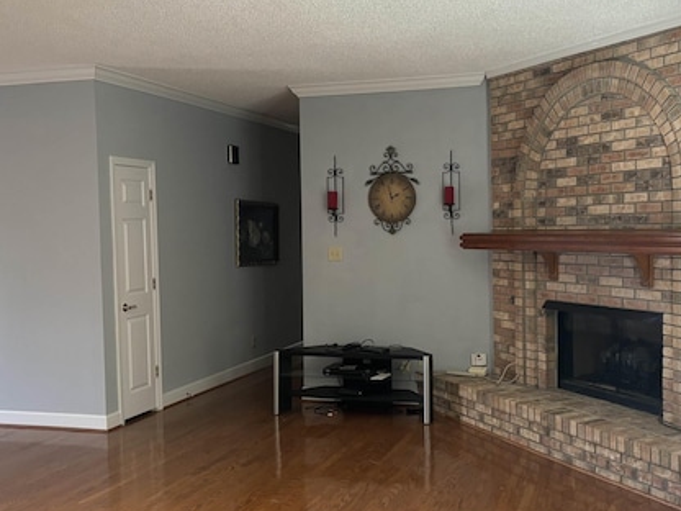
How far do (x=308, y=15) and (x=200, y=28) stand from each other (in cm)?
68

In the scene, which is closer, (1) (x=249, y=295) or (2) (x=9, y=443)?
(2) (x=9, y=443)

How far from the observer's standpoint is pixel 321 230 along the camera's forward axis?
5877mm

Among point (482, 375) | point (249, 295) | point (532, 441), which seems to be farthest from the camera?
point (249, 295)

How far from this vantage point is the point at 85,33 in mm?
4236

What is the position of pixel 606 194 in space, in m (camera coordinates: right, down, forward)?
(1.67, -0.39, 4.29)

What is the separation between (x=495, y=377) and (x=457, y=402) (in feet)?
1.15

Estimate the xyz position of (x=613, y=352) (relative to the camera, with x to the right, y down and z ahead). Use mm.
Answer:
(1774, 634, 4412)

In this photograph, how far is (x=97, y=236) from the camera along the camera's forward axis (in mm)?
5221

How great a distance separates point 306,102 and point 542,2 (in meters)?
2.66

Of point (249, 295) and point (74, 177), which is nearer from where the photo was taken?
point (74, 177)

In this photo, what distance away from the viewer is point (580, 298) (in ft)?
14.7

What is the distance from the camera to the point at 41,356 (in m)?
5.39

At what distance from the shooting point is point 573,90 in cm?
448

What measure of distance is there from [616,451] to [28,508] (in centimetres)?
317

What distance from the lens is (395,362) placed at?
5.64 metres

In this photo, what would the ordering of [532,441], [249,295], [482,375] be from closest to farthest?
[532,441] < [482,375] < [249,295]

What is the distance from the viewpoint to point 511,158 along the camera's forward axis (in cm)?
507

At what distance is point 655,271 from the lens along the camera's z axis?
391cm

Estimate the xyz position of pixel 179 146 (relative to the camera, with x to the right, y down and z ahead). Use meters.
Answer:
(-1.34, -0.92, 6.08)

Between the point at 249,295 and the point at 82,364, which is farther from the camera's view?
the point at 249,295

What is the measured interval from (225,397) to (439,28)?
12.1 ft

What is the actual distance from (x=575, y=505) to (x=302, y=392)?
2.62 meters
